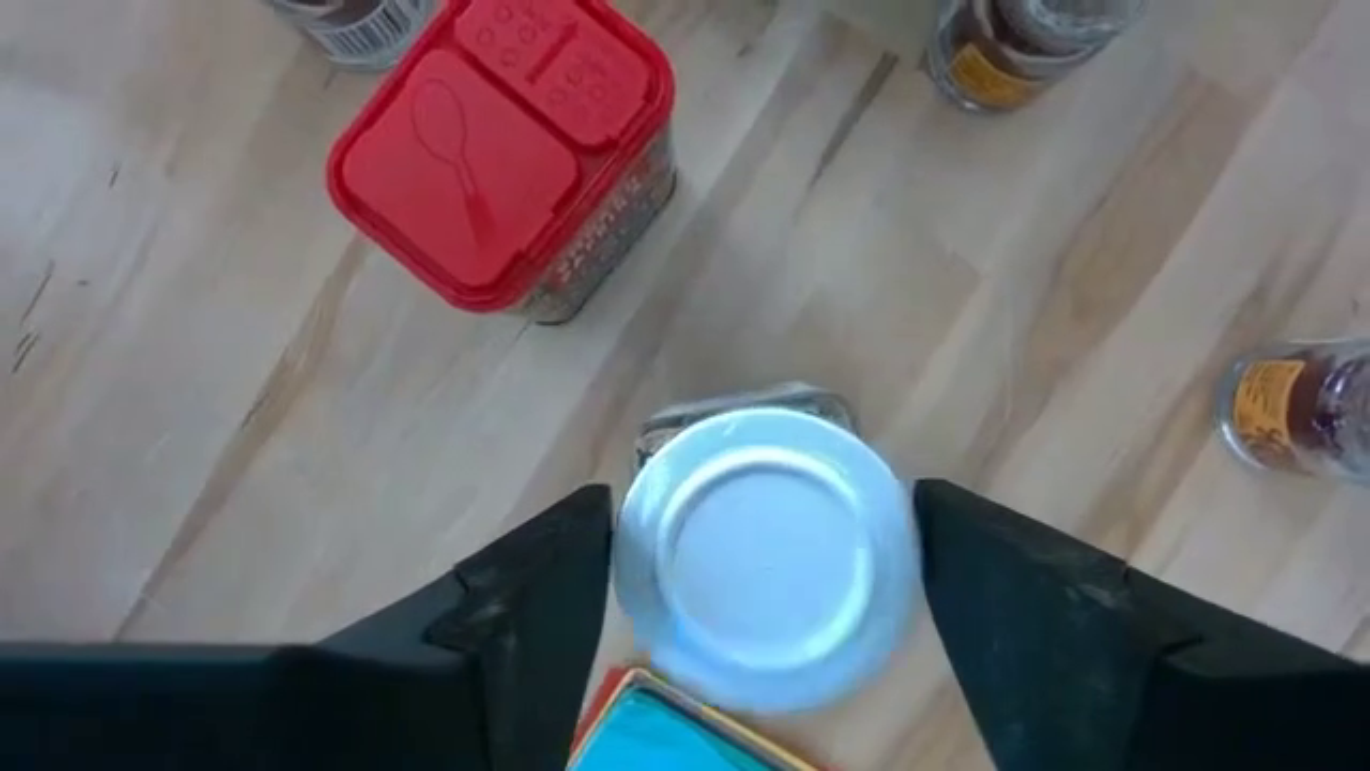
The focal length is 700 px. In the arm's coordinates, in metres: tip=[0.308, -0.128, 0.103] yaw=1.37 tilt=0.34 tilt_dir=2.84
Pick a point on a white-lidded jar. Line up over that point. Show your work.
White-lidded jar: pixel (769, 555)
Where the gripper would land: (753, 512)
Gap right in the image ≈ 0.001 m
Gap up in the image ≈ -0.004 m
Image right, in the arm's axes = (cos(yaw), sin(yaw)) = (cos(1.37), sin(1.37)) = (0.199, 0.980)
Image up, in the arm's axes = (-sin(yaw), cos(yaw)) = (-0.980, 0.199)
Move = gap right · image right + gap up · image up = 0.001 · (0.199, 0.980) + (-0.004) · (-0.980, 0.199) = (0.004, 0.000) m
Goal = tip + move = (0.308, -0.128) + (0.004, 0.000) = (0.312, -0.128) m
Distance to move = √(0.004² + 0.000²) = 0.004 m
Lined up before moving (within 0.02 m)? 0.004 < 0.02, so yes
